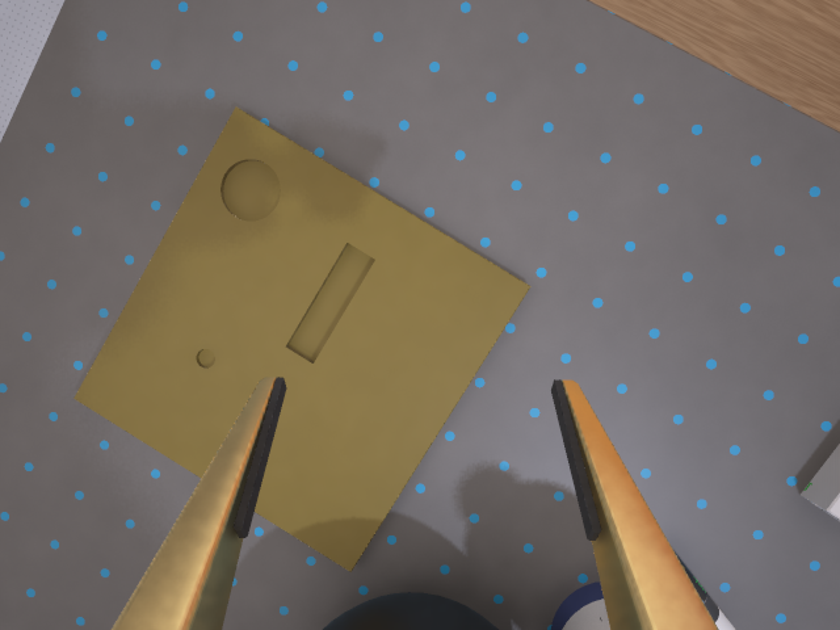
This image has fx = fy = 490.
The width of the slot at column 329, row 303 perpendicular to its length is 1.8 cm.
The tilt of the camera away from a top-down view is 5 degrees.
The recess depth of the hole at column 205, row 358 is 0.3 cm.
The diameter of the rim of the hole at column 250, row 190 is 3.4 cm.
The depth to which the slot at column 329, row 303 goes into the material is 0.5 cm.
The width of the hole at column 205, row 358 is 1.1 cm.
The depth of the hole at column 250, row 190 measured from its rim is 0.3 cm.
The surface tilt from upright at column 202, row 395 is 90 degrees.
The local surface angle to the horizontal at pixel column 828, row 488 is 90 degrees.
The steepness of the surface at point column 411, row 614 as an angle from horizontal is 82 degrees.
